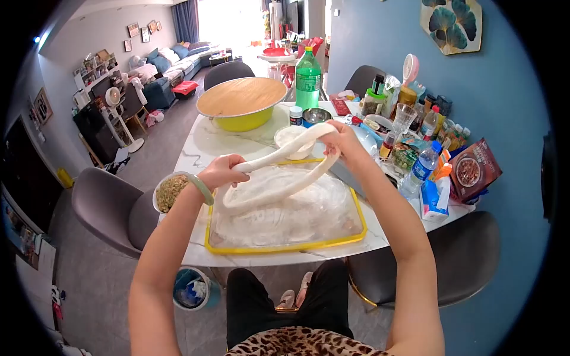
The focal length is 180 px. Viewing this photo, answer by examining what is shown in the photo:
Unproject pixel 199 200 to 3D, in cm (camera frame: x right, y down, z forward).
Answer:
(-14.8, 4.5, 32.2)

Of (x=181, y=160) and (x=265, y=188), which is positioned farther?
(x=181, y=160)

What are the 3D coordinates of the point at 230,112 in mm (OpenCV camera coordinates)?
(-173, -236, 624)

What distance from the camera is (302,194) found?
520mm

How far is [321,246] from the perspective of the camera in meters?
0.43

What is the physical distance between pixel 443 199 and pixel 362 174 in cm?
36.8

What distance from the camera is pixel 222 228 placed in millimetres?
462

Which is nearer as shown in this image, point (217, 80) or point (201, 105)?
point (201, 105)

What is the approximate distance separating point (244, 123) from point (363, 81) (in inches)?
43.73

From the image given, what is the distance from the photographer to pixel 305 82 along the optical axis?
0.65 metres

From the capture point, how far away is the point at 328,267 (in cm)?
62.3

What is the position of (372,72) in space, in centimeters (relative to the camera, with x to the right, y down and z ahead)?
(78.5, -86.8, 118.2)

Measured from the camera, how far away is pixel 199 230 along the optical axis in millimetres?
480

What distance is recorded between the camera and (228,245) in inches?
16.96

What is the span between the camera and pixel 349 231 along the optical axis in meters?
0.44

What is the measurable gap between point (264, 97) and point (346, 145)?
0.47 meters

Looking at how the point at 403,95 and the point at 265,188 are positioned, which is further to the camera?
the point at 403,95

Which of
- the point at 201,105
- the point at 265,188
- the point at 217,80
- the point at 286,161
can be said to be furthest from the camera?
the point at 217,80

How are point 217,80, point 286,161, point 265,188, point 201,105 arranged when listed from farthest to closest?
point 217,80, point 201,105, point 286,161, point 265,188

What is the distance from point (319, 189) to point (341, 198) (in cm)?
7.1

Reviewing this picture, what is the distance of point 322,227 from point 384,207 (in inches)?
7.47

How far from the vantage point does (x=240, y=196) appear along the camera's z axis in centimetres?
52.4

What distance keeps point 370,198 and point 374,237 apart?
0.18 meters
